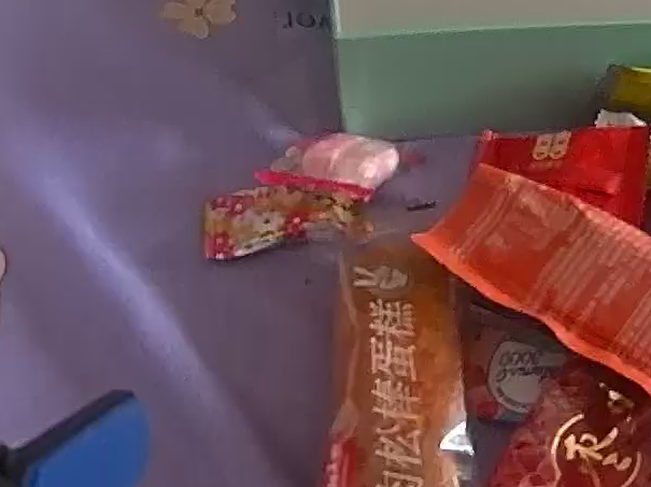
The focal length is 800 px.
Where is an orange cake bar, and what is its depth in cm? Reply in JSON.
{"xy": [392, 388], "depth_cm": 23.7}
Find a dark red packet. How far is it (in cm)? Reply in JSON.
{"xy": [580, 474], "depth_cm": 22.3}
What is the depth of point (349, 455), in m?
0.23
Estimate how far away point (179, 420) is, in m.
0.25
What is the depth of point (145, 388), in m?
0.26
